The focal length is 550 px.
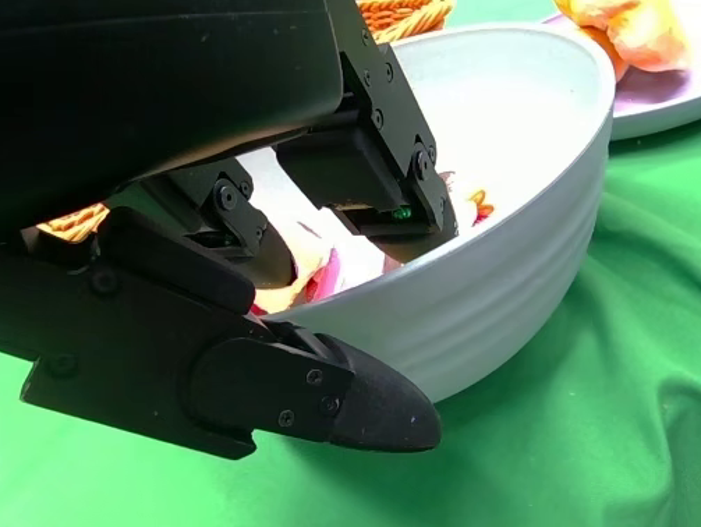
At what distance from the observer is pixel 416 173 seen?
0.524ft

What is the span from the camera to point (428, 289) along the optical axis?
154mm

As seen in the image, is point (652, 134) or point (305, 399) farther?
point (652, 134)

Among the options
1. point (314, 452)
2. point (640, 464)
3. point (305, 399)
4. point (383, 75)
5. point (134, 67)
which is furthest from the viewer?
point (314, 452)

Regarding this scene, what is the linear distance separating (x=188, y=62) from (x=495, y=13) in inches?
21.76

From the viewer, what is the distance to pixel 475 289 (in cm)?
16.1

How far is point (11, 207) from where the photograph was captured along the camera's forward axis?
0.065 metres

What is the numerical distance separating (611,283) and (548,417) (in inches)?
2.71

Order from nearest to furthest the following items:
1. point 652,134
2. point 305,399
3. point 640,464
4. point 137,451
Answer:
1. point 305,399
2. point 640,464
3. point 137,451
4. point 652,134

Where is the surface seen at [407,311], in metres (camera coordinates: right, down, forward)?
(0.016, 0.014, 0.158)

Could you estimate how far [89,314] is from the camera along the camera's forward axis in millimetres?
90

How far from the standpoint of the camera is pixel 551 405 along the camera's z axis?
0.195m

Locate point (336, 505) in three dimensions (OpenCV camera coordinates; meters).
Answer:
(-0.005, 0.087, 0.197)

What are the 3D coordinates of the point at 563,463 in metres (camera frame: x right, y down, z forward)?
(0.070, 0.066, 0.178)

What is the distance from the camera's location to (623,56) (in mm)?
301

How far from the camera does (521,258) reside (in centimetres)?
16.3

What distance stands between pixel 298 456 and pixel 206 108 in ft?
0.568

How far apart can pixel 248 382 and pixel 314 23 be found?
0.067 metres

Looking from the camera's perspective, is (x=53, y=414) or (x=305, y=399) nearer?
(x=305, y=399)

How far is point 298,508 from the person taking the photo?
202 millimetres

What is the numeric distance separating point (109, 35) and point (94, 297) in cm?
4.3

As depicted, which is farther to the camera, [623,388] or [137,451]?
[137,451]
